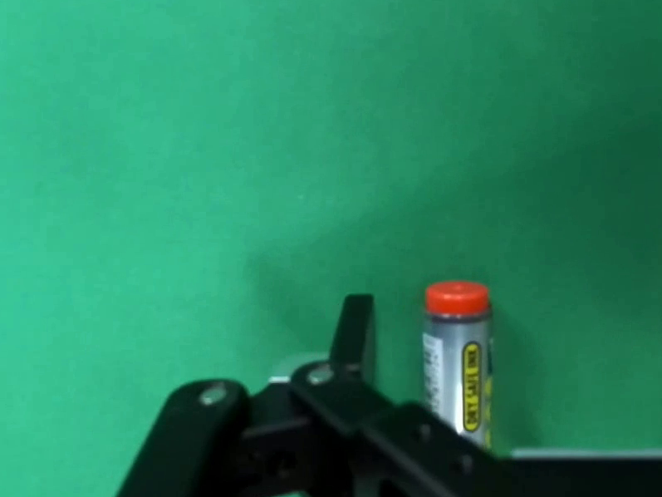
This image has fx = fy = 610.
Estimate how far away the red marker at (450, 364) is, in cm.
16.6
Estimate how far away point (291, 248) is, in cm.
16.8
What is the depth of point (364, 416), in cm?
9.9
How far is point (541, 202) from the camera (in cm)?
16.9
